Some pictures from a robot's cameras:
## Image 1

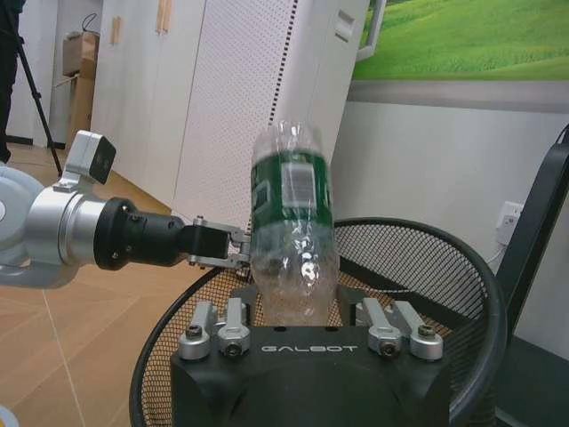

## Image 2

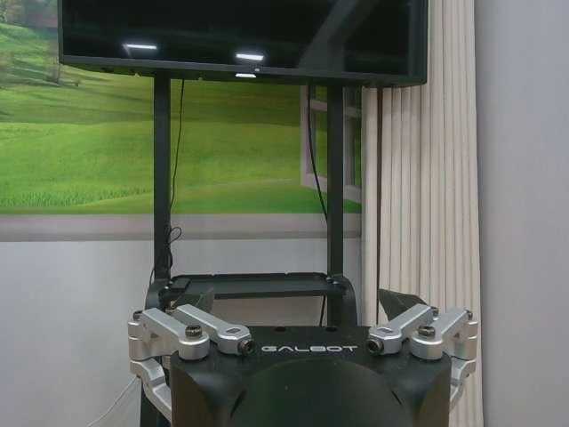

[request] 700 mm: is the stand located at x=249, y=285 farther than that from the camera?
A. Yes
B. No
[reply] A. Yes
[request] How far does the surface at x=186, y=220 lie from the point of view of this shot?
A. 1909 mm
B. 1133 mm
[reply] B. 1133 mm
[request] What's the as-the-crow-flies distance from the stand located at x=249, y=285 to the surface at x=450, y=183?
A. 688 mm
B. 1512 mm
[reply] A. 688 mm
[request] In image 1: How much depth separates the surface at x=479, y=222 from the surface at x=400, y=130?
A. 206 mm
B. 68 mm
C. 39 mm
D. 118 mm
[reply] A. 206 mm
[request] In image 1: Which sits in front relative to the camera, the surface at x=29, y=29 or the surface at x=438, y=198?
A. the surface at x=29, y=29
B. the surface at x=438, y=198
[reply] B. the surface at x=438, y=198
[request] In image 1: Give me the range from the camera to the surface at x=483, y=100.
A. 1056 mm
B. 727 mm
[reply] A. 1056 mm
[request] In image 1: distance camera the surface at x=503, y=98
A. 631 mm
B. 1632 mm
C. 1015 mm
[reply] C. 1015 mm
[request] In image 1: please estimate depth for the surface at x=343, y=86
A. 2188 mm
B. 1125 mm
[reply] B. 1125 mm
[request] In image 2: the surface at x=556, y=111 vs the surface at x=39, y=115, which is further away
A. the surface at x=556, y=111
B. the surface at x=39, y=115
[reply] B. the surface at x=39, y=115
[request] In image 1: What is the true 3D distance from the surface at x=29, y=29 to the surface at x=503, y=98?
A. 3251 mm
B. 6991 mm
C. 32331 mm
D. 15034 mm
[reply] A. 3251 mm
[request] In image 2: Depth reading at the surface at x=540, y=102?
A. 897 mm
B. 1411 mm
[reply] A. 897 mm
